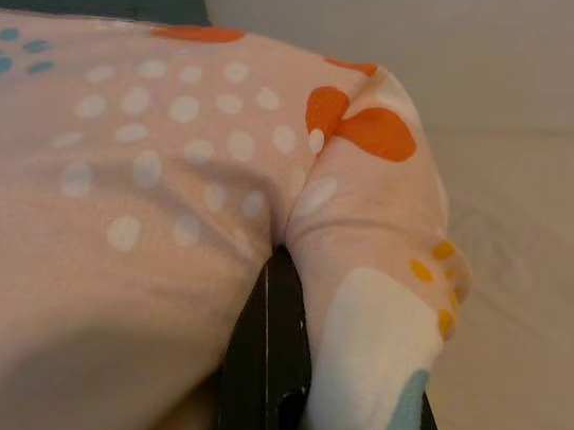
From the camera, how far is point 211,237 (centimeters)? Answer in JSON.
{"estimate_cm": 8.7}
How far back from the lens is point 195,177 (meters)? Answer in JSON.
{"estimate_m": 0.091}
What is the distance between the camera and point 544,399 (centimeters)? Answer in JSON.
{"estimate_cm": 43.7}
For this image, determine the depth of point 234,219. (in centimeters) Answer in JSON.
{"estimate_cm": 9.3}
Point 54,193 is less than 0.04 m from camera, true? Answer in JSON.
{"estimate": false}
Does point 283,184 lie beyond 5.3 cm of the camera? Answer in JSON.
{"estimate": true}
